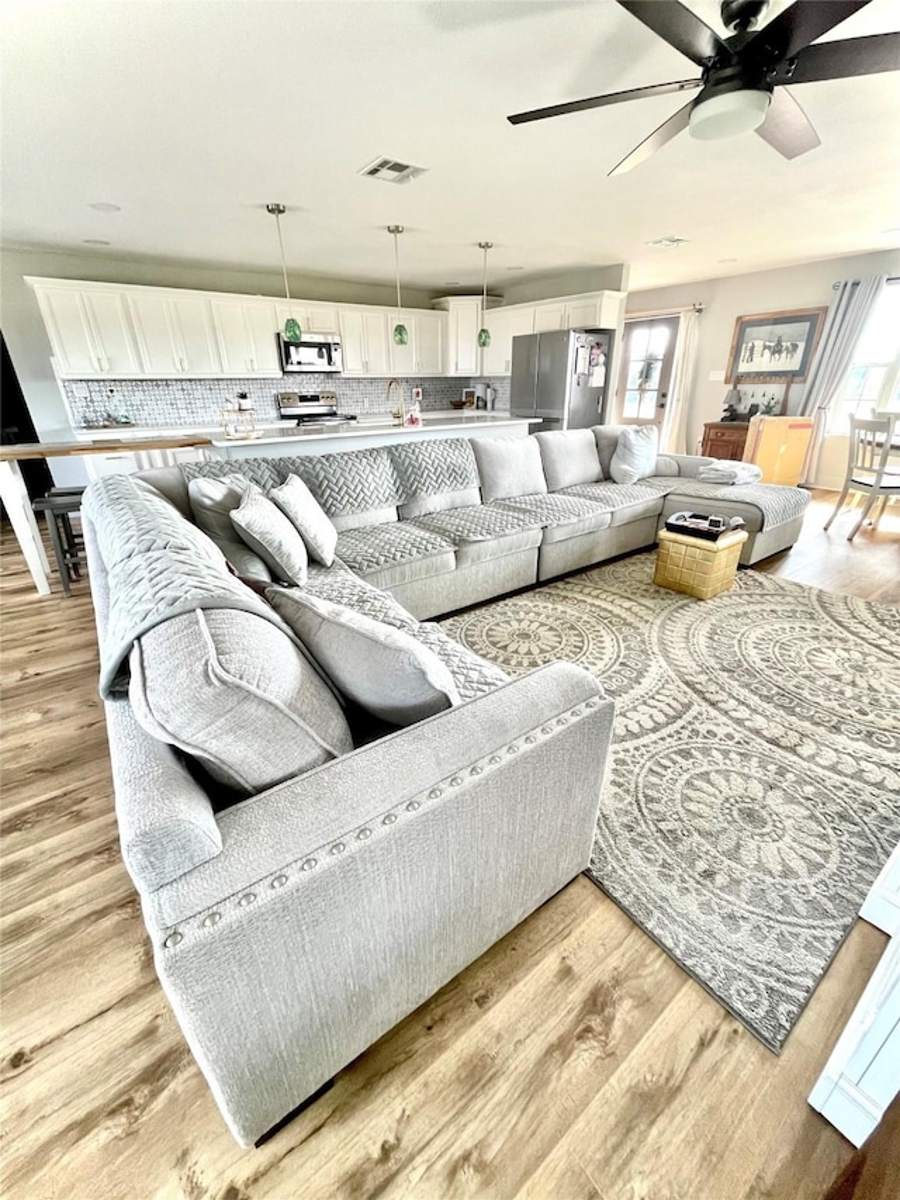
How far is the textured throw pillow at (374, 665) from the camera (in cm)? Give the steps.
Opposite edges: (267, 588), (448, 709)
Real size ≈ 44.6 cm
Size in the image = √((448 - 267)² + (709 - 588)²) = 218 px
Focal length ≈ 500 px
Depth = focal length × real size / size in the image = 500 × 44.6 / 218 = 102.3 cm
